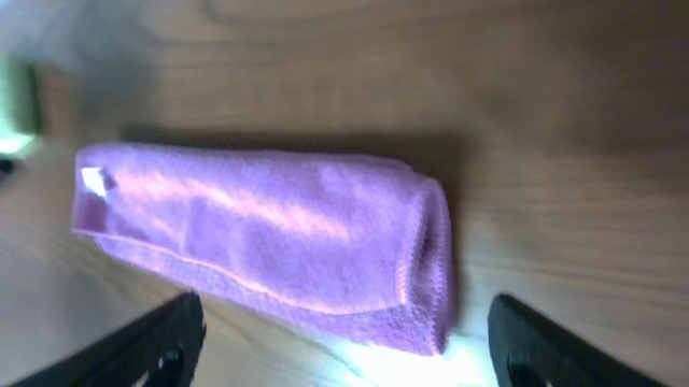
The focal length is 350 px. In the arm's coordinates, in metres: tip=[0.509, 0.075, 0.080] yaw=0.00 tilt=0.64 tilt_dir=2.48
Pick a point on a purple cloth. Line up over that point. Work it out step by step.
Purple cloth: pixel (305, 234)
Where the gripper would land: (408, 273)
Gap right in the image ≈ -0.060 m
Gap up in the image ≈ 0.008 m
Image right, in the arm's axes = (cos(yaw), sin(yaw)) = (cos(0.00), sin(0.00)) = (1.000, 0.000)
Image up, in the arm's axes = (-sin(yaw), cos(yaw)) = (0.000, 1.000)
Move = gap right * image right + gap up * image up = -0.060 * (1.000, 0.000) + 0.008 * (0.000, 1.000) = (-0.060, 0.008) m
New position = tip + move = (0.509, 0.075) + (-0.060, 0.008) = (0.449, 0.083) m
Length of the move = sqrt((-0.060)^2 + 0.008^2) = 0.061 m
Lined up already (within 0.02 m)? 0.061 >= 0.02, so no
